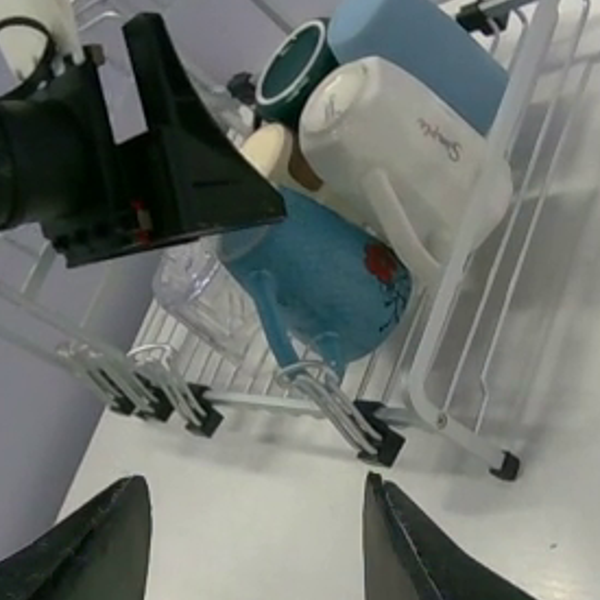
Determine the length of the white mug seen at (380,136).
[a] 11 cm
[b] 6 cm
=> [a] 11 cm
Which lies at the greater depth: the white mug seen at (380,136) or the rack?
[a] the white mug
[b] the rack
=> [b] the rack
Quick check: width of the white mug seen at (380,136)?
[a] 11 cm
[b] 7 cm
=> [b] 7 cm
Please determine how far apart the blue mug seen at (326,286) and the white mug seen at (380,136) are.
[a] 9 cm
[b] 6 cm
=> [a] 9 cm
